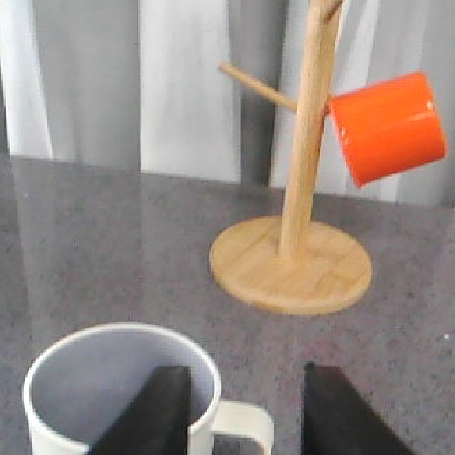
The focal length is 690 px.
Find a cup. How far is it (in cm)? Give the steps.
Location: (390, 130)
Endpoints: (341, 143), (435, 112)
Span in pixels = √((435 − 341)² + (143 − 112)²) = 99 px
True span ≈ 6.6 cm
Distance = focal length × true span ÷ span in pixels = 690 × 6.6 ÷ 99 = 46.0 cm
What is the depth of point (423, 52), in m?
0.608
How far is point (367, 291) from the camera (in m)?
0.539
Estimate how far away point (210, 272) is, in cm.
54.4
